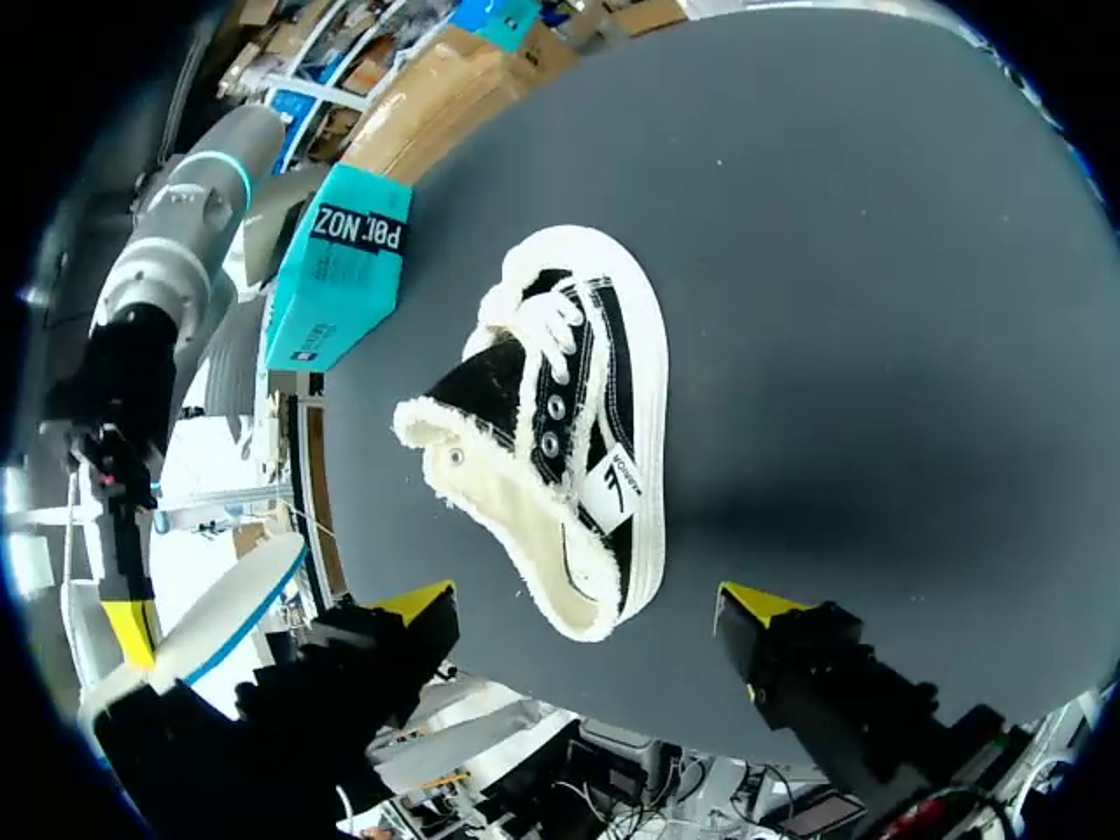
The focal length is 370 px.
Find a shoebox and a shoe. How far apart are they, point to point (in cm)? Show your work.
Shoebox: at (340, 270), depth ~ 34.2 cm
Shoe: at (538, 436), depth ~ 15.3 cm
Offset in the image plane ~ 35.1 cm
Depth offset = 34.2 - 15.3 = 18.9 cm
Straight-line distance = sqrt(offset in the image plane**2 + depth offset**2) = sqrt(35.1**2 + 18.9**2) = 39.9 cm
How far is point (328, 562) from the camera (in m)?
1.067
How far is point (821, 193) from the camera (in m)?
0.150
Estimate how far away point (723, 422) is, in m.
0.198
